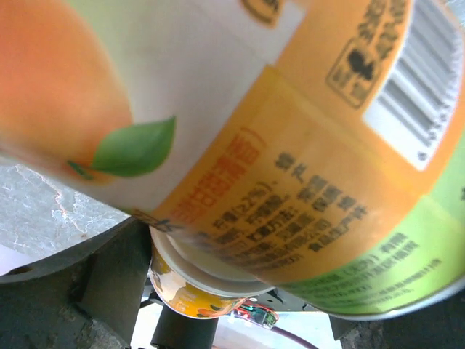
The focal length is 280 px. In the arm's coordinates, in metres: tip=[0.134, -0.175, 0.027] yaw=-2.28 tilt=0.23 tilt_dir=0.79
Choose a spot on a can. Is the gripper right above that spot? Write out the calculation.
Can: at (285, 136)
Spot straight below the gripper: (239, 186)
Gap right in the image: about 0.021 m
Gap up in the image: about 0.097 m
Image right, in the arm's axes = (cos(yaw), sin(yaw)) = (cos(-2.28), sin(-2.28)) = (-0.651, -0.759)
Image up, in the arm's axes = (-sin(yaw), cos(yaw)) = (0.759, -0.651)
Move = gap right * image right + gap up * image up = 0.021 * (-0.651, -0.759) + 0.097 * (0.759, -0.651) = (0.060, -0.079) m
New position = tip + move = (0.134, -0.175) + (0.060, -0.079) = (0.194, -0.254) m
Distance to move = sqrt(0.060^2 + (-0.079)^2) = 0.099 m
Lined up (within 0.02 m)? 0.099 >= 0.02, so no
